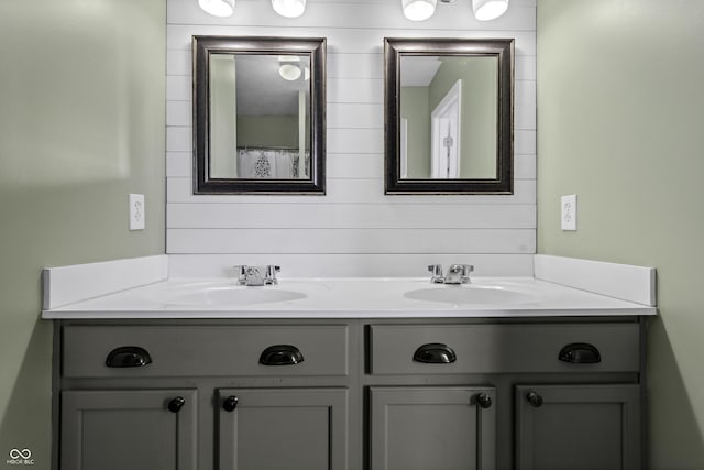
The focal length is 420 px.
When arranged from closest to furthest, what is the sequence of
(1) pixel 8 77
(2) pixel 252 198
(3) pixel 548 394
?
(1) pixel 8 77 → (3) pixel 548 394 → (2) pixel 252 198

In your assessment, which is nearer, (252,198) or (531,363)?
(531,363)

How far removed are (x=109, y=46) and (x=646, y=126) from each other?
1.48 m

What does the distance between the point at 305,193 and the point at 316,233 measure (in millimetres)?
159

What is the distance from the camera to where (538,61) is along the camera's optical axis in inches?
63.7

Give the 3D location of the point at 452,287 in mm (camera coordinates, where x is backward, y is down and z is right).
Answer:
(-1481, 185, 352)

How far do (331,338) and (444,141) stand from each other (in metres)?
0.91

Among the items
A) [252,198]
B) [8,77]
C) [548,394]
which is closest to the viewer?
[8,77]

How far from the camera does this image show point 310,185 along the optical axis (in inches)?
62.8

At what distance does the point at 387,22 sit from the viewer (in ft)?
5.30

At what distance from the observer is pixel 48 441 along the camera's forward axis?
3.34 feet

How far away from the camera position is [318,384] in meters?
1.06

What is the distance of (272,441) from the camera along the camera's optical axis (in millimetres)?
1040

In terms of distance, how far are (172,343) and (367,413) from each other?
51cm

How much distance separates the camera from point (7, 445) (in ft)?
3.02

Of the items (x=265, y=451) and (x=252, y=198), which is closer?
(x=265, y=451)

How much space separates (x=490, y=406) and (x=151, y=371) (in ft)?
2.75

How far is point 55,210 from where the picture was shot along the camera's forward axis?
1.03 metres

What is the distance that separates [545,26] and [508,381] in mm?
1285

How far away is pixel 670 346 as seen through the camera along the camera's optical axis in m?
1.00

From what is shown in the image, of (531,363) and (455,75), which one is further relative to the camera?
(455,75)

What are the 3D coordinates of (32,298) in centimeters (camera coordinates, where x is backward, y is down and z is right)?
(-98, 15, -74)

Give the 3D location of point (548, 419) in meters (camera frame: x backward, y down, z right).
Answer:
(-1.06, 0.46, 0.49)
